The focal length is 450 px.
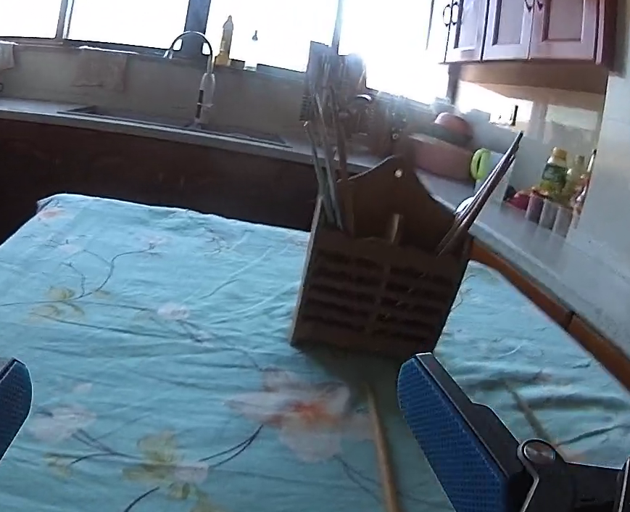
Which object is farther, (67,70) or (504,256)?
(67,70)

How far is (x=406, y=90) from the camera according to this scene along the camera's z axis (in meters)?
2.096

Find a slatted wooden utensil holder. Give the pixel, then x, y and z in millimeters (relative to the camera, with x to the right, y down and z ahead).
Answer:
[379,288], at (58, 29, 400)

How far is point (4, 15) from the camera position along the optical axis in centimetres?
158.0

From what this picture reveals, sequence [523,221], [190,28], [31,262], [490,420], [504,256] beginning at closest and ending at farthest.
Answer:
[490,420]
[31,262]
[504,256]
[523,221]
[190,28]

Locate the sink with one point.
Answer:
(135, 117)

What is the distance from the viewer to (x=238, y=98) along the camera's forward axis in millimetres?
1778

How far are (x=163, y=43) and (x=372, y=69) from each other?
39.65 inches

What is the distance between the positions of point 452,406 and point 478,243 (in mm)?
932

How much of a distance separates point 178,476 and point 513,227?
99.9 centimetres

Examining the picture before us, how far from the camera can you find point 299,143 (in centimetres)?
163.4

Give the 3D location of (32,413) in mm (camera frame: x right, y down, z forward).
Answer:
(-174, 106, 232)

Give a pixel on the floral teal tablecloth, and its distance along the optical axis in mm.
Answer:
(124, 333), 350 mm

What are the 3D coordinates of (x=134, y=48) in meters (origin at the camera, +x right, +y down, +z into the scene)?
(-0.786, -0.952, 1.760)

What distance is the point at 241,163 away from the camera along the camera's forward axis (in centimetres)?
137.7

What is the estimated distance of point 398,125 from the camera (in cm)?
181.2

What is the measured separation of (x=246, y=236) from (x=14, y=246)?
13.27 inches

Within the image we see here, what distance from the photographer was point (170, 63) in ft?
5.545

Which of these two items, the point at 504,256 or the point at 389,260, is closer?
the point at 389,260

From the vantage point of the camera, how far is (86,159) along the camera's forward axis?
1.270 meters
